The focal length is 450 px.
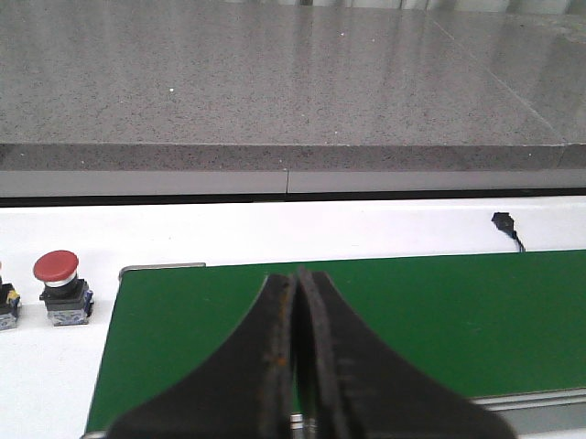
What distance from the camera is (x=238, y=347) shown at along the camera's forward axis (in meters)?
0.08

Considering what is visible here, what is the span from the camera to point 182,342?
369 millimetres

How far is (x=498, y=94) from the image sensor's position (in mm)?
728

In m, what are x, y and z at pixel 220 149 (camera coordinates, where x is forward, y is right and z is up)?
(0.562, -0.092, 0.062)

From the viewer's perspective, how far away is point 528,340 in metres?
0.39

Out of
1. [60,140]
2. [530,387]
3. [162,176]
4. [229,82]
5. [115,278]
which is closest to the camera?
[530,387]

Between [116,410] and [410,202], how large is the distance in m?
0.46

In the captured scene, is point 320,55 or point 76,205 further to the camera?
point 320,55

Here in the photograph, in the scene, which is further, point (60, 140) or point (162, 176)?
point (162, 176)

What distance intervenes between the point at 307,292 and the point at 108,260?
479 millimetres

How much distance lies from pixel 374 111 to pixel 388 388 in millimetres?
620

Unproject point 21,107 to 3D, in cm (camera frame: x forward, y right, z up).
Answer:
(59.5, -35.8, 12.1)

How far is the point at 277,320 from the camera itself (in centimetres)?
8.8

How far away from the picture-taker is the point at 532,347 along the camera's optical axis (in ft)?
1.25

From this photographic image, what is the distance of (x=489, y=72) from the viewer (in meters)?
0.80

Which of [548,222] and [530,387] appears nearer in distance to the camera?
[530,387]

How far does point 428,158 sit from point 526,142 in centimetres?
13.3

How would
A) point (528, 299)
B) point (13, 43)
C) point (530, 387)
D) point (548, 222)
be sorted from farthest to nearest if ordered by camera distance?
point (13, 43)
point (548, 222)
point (528, 299)
point (530, 387)

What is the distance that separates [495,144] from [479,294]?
9.97 inches

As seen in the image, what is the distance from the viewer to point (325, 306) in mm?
94

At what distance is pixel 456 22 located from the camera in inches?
40.70

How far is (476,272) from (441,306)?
2.57 inches

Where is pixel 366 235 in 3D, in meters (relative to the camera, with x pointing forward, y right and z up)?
(0.586, 0.095, -0.047)
